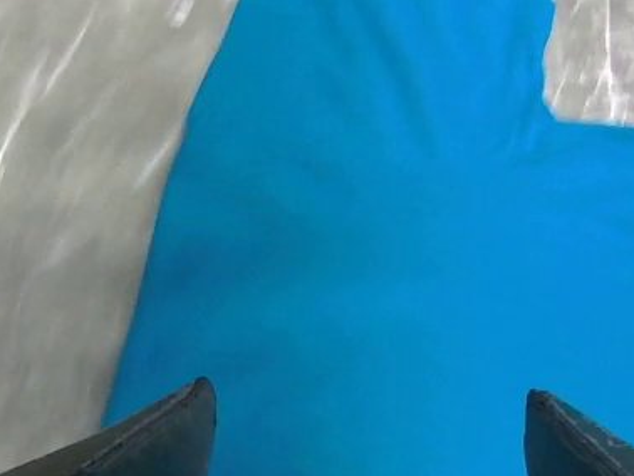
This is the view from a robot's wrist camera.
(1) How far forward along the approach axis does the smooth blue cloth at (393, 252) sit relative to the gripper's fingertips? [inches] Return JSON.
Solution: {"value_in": 5.8}
